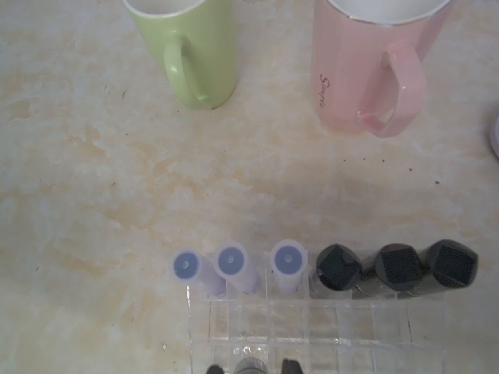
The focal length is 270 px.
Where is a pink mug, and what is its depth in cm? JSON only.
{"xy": [382, 5], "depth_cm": 19.9}
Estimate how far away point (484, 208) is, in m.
0.215
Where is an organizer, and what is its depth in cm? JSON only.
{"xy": [366, 346], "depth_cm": 19.6}
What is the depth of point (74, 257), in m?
0.253
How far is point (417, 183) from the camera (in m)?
0.228
